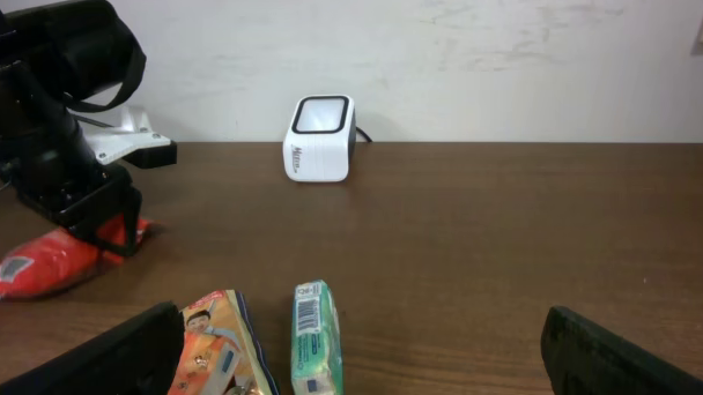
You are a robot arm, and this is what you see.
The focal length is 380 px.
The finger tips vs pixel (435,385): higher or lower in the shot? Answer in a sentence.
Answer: In the shot, the finger tips appear higher than pixel (435,385).
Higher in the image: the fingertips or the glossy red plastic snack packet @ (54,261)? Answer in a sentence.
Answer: The glossy red plastic snack packet @ (54,261) is higher in the image.
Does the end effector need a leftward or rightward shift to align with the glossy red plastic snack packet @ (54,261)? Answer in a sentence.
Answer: Horizontally, the glossy red plastic snack packet @ (54,261) is offset from the gripper to the left.
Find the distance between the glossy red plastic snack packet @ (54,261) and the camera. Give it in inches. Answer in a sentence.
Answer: The camera depth at the glossy red plastic snack packet @ (54,261) is 13.1 inches.
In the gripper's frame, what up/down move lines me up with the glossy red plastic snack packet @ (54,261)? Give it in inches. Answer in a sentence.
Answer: For the arm to point straight at the glossy red plastic snack packet @ (54,261), its up/down shift in the gripper frame is 5.1 inches down.
